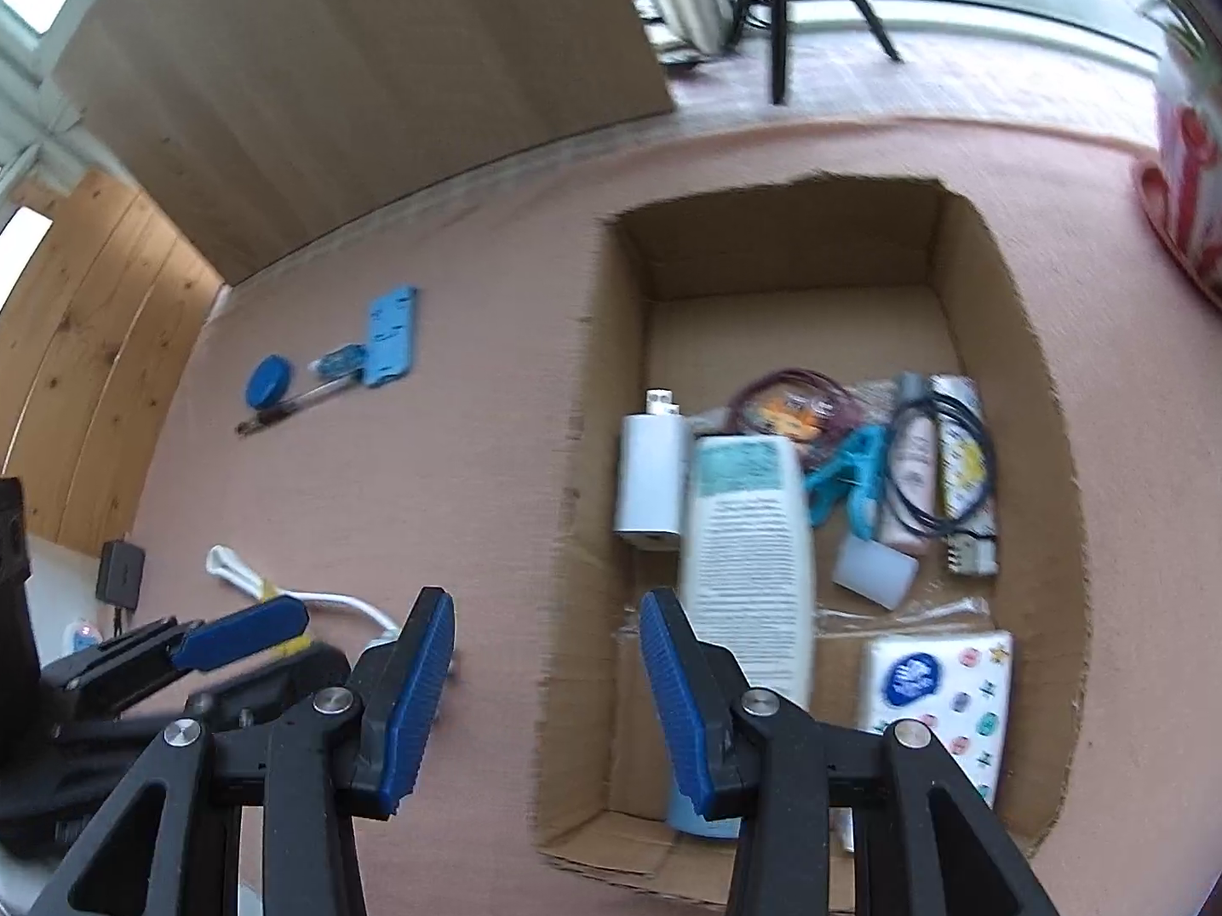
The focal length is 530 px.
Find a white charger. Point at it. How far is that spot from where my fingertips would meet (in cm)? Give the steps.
Where the fingertips would meet: pixel (549, 608), depth ≈ 12.9 cm
White charger: pixel (654, 478), depth ≈ 19.2 cm
Forward = object depth - fingertip depth = 19.2 - 12.9 = 6.3 cm
Right of the fingertips ≈ 3.9 cm
Down from the fingertips ≈ -3.1 cm
Total distance = √(forward² + right² + down²) = √(6.3² + 3.9² + (-3.1)²) = 8.0 cm
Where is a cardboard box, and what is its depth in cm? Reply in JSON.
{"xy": [594, 472], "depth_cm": 19.0}
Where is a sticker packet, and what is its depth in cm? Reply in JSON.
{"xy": [938, 693], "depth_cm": 12.1}
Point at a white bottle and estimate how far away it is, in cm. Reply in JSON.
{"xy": [752, 557], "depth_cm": 16.7}
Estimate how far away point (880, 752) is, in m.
0.061
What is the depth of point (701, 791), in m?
0.062
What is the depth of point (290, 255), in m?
0.497
